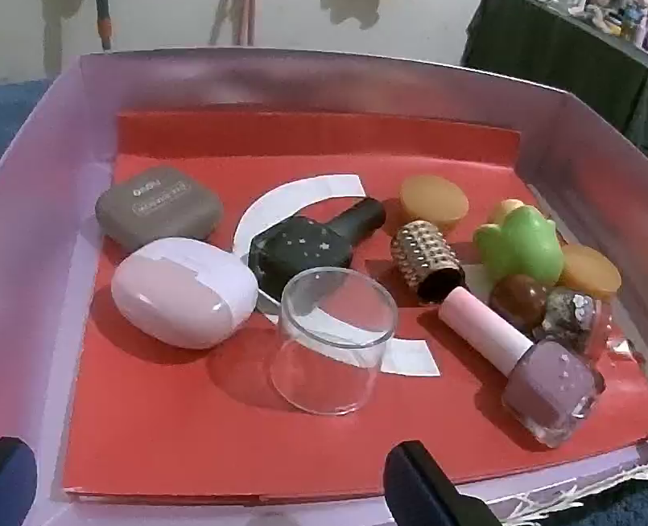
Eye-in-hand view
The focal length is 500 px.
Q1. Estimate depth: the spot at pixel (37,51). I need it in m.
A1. 1.104 meters.

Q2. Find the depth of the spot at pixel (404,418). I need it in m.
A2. 0.170 meters.

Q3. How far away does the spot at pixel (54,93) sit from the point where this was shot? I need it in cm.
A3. 18.5 centimeters.

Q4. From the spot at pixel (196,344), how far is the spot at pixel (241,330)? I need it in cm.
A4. 2.5 centimeters.

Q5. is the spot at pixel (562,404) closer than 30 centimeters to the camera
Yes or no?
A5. Yes.

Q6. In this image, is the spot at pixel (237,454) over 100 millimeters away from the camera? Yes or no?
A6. Yes.

